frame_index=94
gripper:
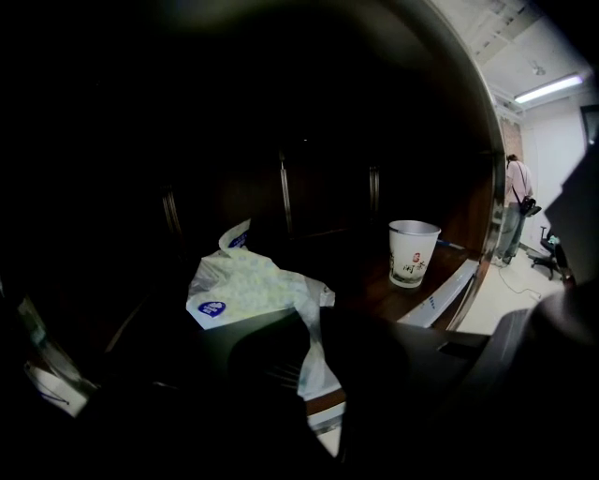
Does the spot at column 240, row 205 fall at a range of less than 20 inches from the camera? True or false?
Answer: True.
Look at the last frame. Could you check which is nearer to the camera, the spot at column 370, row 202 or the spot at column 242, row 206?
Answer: The spot at column 242, row 206.
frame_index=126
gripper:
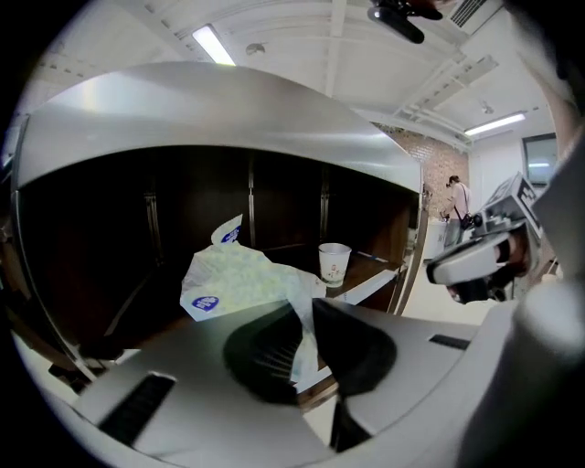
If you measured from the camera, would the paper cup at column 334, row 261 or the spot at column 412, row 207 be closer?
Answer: The paper cup at column 334, row 261.
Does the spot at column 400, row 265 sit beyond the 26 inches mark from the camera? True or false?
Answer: False.
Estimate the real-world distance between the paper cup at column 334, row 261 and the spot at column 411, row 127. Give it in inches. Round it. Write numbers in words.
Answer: One hundred forty inches.
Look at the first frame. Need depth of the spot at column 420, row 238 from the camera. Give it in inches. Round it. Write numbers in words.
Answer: Six inches.
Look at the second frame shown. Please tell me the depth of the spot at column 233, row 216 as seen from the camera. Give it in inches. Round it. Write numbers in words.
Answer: Eighteen inches.
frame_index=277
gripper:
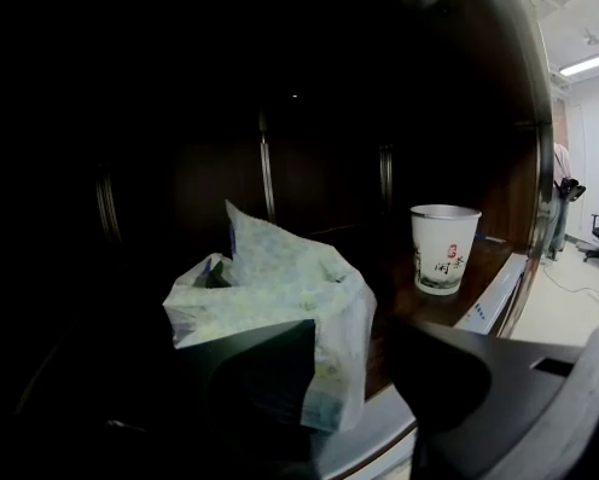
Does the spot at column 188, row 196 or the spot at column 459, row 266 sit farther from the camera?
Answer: The spot at column 188, row 196.
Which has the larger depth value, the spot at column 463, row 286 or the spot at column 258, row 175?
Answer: The spot at column 258, row 175.
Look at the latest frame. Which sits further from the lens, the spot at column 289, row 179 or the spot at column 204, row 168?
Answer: The spot at column 289, row 179.
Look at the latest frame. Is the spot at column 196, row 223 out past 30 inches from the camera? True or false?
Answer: False.
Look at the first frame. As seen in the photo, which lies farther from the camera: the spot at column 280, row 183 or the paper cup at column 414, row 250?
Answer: The spot at column 280, row 183.
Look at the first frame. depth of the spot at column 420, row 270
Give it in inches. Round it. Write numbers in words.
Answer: Seven inches.
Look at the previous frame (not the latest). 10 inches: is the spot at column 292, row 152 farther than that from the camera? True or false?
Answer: False.
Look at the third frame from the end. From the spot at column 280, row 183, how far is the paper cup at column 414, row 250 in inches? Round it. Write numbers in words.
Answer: Fourteen inches.
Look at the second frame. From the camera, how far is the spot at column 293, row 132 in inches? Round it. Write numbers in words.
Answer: Four inches.
